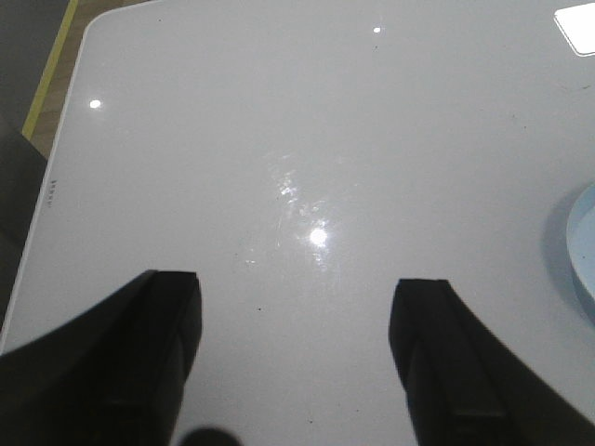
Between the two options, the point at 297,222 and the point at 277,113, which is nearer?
the point at 297,222

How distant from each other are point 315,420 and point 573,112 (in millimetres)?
419

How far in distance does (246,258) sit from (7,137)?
49.8 cm

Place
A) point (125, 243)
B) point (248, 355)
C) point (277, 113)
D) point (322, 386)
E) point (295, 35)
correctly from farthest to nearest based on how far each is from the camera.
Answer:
point (295, 35), point (277, 113), point (125, 243), point (248, 355), point (322, 386)

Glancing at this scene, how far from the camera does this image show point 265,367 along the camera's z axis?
0.423 metres

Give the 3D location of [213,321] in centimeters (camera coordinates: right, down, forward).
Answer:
(-8.5, 11.9, 45.6)

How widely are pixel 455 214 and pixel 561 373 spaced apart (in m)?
0.166

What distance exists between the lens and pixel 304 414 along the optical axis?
39.5 centimetres

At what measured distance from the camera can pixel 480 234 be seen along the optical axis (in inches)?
17.73

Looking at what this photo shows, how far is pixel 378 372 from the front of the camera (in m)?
0.401

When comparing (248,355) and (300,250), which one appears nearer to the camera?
(248,355)

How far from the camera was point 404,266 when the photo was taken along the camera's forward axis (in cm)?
44.8

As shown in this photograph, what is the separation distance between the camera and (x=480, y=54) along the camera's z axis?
57.9 cm

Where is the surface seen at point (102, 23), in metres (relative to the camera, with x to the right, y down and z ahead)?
(-0.335, -0.306, 0.787)

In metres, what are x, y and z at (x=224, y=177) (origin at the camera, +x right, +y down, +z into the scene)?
(-0.090, -0.030, 0.553)

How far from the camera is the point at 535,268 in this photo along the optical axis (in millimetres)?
423

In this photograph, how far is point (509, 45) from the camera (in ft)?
1.892

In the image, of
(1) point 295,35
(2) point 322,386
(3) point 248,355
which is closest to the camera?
(2) point 322,386

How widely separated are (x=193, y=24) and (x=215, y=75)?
13.7 cm

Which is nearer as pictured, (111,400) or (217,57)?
(111,400)

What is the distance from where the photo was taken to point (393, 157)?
20.47 inches

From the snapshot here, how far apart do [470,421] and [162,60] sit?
71.6 centimetres
